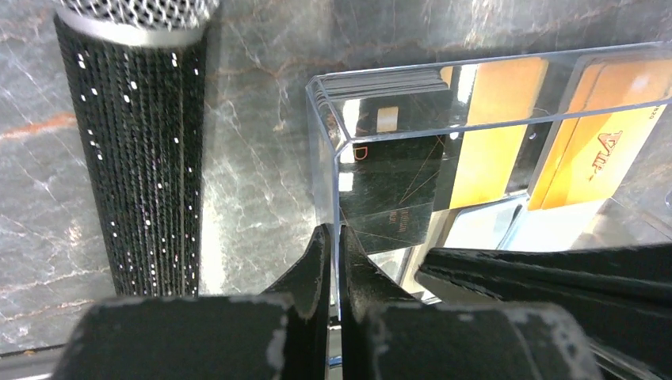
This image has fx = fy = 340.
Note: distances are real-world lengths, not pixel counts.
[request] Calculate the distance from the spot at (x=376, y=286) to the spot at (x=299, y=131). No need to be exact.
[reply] About 10 centimetres apart.
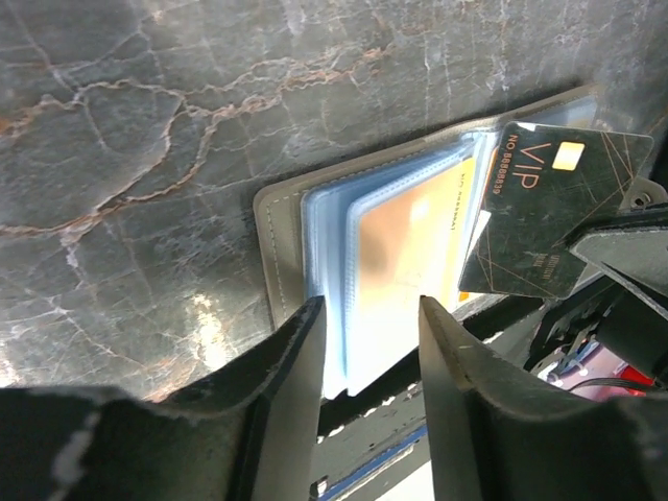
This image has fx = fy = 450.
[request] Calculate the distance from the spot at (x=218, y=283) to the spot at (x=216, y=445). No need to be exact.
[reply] About 9 centimetres apart.
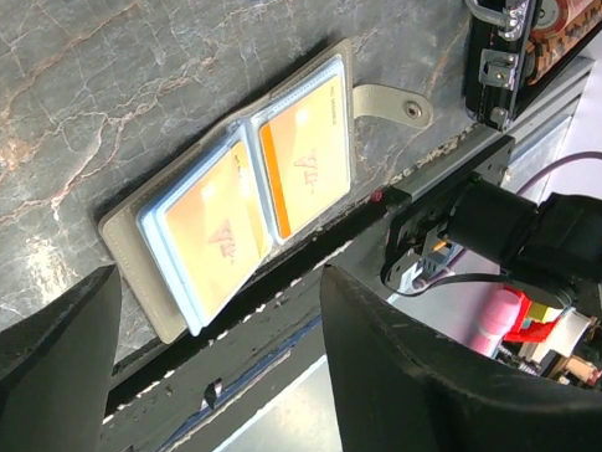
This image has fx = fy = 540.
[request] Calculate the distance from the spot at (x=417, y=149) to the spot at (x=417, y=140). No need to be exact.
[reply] About 1 centimetre apart.
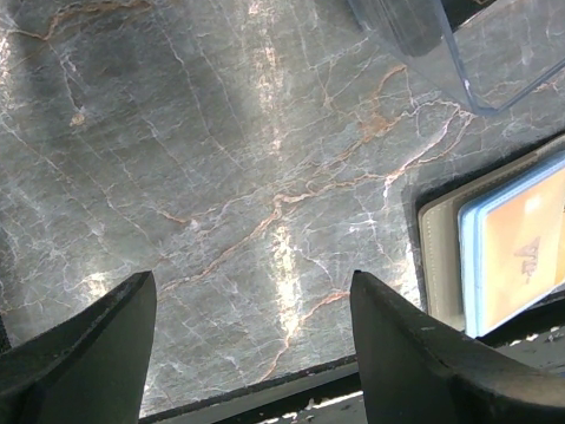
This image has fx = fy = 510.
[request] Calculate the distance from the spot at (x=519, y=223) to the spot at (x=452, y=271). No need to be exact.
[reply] About 4 centimetres apart.
